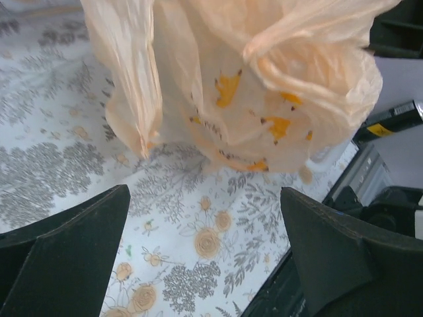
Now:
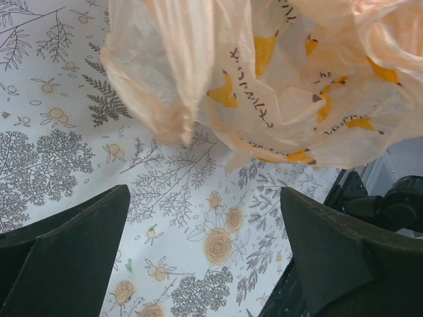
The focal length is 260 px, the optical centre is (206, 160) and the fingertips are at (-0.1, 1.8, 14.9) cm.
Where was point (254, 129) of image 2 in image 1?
[222, 146]
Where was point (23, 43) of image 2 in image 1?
[58, 81]
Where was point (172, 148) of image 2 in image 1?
[168, 159]
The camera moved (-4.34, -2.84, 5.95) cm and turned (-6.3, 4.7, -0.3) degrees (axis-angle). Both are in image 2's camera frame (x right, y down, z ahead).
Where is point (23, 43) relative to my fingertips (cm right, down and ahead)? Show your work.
Match in image 1: (58, 81)
Lens distortion: small
Without the rotation = (58, 81) rotated by (6.3, -4.7, 0.3) degrees = (22, 42)
Parallax in x = 22 − 23 = -1 px, too small to triangulate
Depth by eye ≈ 23.0 cm
Right of the camera ≈ -16.4 cm
Down from the camera ≈ -10.5 cm
From the fingertips = (right, down, depth) − fingertips = (-16.4, -10.5, 23.0) − (-0.1, 1.8, 14.9) = (-16.3, -12.3, 8.1) cm
Between the fingers? no
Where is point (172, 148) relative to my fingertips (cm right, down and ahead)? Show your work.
Match in image 1: (168, 159)
Lens distortion: small
Without the rotation = (168, 159) rotated by (6.3, -4.7, 0.3) degrees = (146, 130)
Parallax in x = 146 − 172 = -26 px
Pixels from centre = 146 − 206 = -60 px
Depth = (focal length × move right − pixels from centre × move ahead) ÷ parallax = (260 × (-4.34) − (-60) × 5.95) ÷ (-26) = (-1128.4 − (-357)) ÷ (-26) = -771.4 ÷ (-26) = 29.7 cm
Right of the camera = (x − centre x) × depth ÷ focal length = (172 − 206) × 29.7 ÷ 260 = -3.9 cm
Down from the camera = (y − centre y) × depth ÷ focal length = (148 − 160) × 29.7 ÷ 260 = -1.4 cm
From the fingertips = (right, down, depth) − fingertips = (-3.9, -1.4, 29.7) − (-0.1, 1.8, 14.9) = (-3.8, -3.2, 14.8) cm
Between the fingers? no
